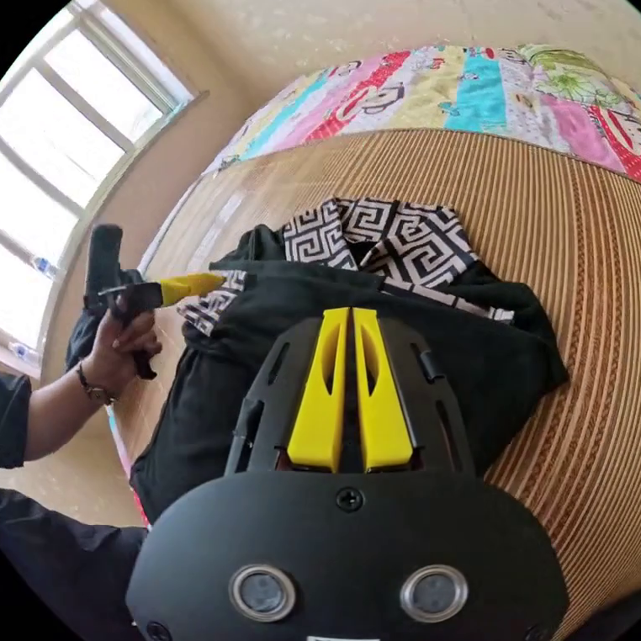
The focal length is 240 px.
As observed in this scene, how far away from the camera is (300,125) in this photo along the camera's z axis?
1.694 ft

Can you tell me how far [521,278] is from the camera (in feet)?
0.553

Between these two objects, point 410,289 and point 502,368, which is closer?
point 502,368

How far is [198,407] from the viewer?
295 millimetres

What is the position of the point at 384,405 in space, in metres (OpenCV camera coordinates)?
(0.020, 0.027, 0.072)

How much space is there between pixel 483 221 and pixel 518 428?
20.9 centimetres

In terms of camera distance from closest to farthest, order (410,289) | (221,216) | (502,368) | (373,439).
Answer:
(373,439) → (502,368) → (410,289) → (221,216)

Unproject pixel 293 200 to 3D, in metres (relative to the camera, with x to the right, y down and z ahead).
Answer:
(-0.050, -0.200, 0.369)

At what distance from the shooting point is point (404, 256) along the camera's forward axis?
0.224 metres

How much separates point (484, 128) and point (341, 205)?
0.283 meters

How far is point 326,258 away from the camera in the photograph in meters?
0.270

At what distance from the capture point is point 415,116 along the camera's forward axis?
31.6 centimetres

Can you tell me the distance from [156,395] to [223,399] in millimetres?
235

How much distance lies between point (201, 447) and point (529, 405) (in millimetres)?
357

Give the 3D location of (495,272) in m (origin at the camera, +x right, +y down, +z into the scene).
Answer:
(0.167, -0.047, 0.183)

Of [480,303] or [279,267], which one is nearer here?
[480,303]

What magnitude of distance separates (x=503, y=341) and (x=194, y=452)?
368mm

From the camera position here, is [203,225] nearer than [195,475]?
No

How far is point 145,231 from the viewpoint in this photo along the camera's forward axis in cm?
98.0

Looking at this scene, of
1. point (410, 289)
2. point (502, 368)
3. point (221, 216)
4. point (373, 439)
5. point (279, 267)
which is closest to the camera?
point (373, 439)

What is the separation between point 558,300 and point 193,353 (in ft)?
1.521

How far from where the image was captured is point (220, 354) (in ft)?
0.970

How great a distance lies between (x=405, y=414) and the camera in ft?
0.221
